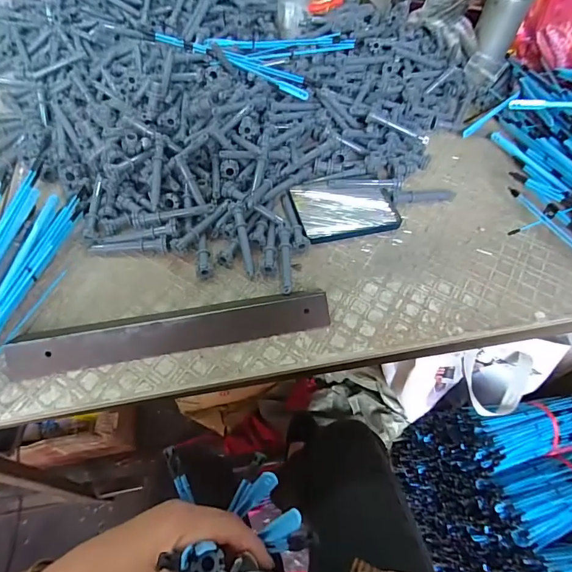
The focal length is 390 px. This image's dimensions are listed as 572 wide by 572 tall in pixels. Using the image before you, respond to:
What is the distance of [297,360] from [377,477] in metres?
0.260

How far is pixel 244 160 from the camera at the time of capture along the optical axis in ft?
1.670

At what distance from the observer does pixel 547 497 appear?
683 millimetres

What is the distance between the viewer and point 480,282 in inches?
18.18

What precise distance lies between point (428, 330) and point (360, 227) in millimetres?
155

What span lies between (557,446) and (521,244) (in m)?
0.480

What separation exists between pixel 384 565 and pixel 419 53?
74.7cm

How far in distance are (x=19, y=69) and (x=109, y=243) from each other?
40.8 cm

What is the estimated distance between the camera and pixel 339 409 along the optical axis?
3.357 ft

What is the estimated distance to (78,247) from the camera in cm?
44.8

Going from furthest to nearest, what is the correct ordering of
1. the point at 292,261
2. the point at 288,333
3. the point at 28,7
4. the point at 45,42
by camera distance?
1. the point at 28,7
2. the point at 45,42
3. the point at 292,261
4. the point at 288,333

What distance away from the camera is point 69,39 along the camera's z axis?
2.031 ft

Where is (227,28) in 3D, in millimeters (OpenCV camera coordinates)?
(-106, -460, 683)

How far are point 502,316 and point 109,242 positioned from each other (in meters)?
0.461

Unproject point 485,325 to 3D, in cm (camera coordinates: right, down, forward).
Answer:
(21.5, 4.3, 42.6)

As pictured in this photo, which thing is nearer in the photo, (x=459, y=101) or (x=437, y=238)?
(x=437, y=238)

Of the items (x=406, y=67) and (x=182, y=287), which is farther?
(x=406, y=67)

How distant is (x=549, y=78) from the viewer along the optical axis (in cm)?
63.0

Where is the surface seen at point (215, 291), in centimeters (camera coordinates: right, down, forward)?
(-8.1, 0.6, 43.4)

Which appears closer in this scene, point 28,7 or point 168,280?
point 168,280

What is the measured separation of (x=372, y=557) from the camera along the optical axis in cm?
48.8

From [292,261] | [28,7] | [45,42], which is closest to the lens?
[292,261]

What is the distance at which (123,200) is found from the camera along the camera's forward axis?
468 mm
